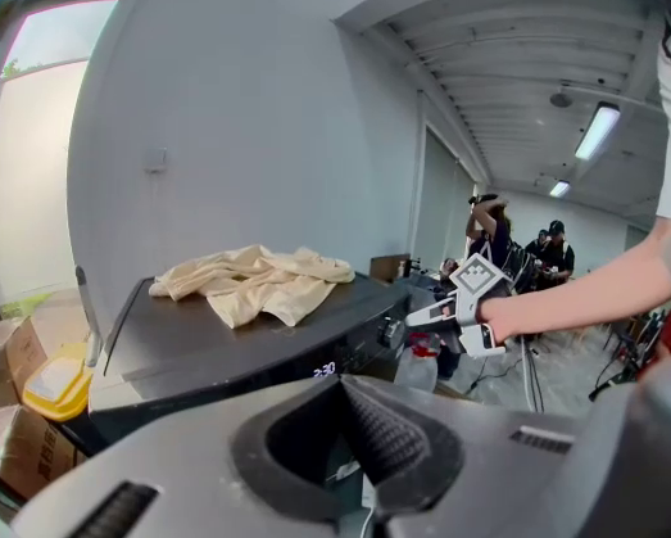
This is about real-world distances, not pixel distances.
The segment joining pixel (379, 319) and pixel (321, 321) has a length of 112 mm.
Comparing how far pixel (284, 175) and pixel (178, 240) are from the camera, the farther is pixel (284, 175).
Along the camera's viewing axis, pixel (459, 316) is 267 mm out.
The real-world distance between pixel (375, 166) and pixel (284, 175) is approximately 726 mm.
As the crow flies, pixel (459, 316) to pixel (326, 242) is 985 mm.
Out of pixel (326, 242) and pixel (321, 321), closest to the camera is pixel (321, 321).
